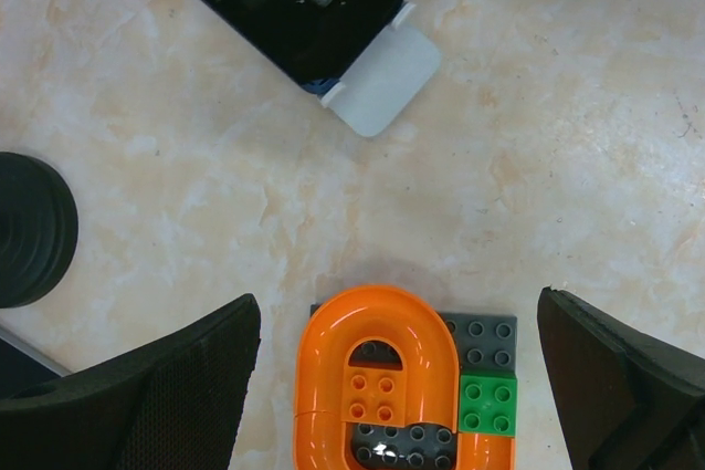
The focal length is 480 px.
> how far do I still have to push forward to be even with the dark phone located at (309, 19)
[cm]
13.4 centimetres ahead.
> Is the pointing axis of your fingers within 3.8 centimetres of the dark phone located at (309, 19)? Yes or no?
No.
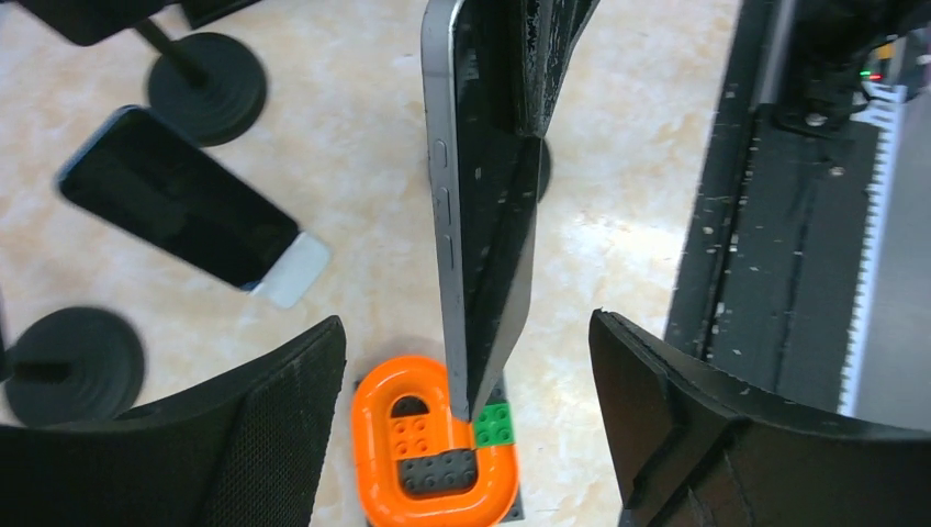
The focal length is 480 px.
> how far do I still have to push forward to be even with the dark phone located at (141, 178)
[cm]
14.7 centimetres ahead.
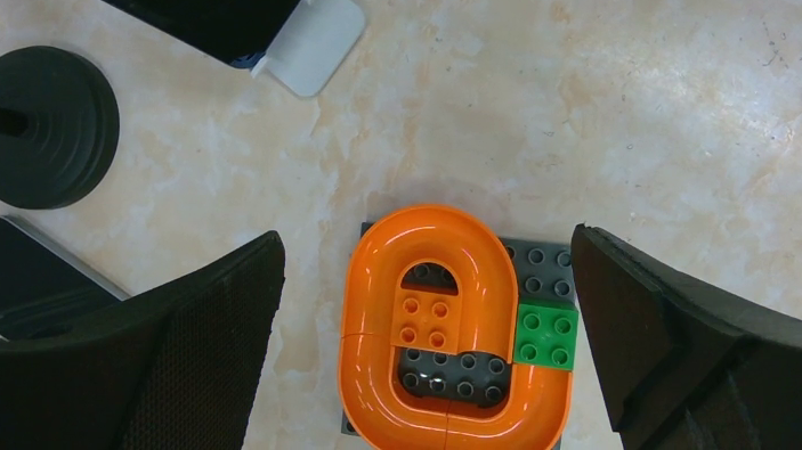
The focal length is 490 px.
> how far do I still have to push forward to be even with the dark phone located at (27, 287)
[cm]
7.4 centimetres ahead.
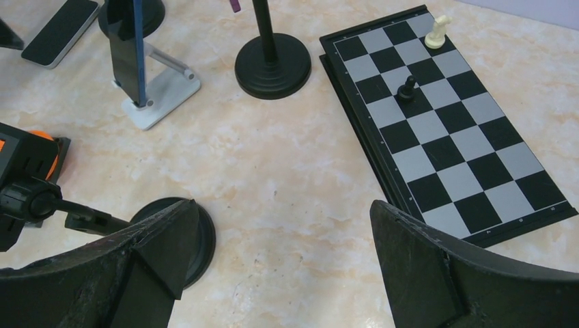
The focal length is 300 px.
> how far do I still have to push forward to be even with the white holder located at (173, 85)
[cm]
29.5 centimetres ahead.
